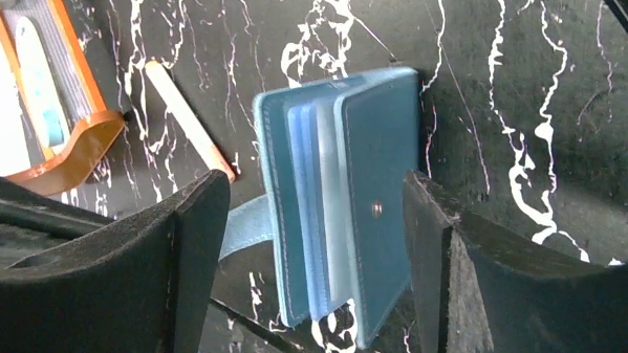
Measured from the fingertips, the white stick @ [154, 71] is 26 cm away.
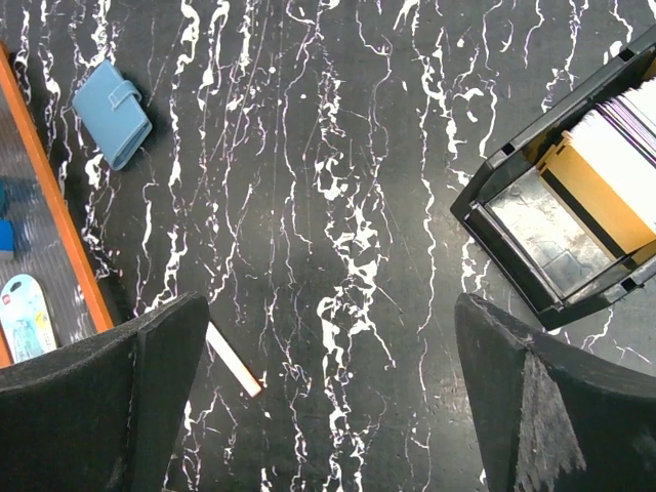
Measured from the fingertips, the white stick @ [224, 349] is 33 cm away.
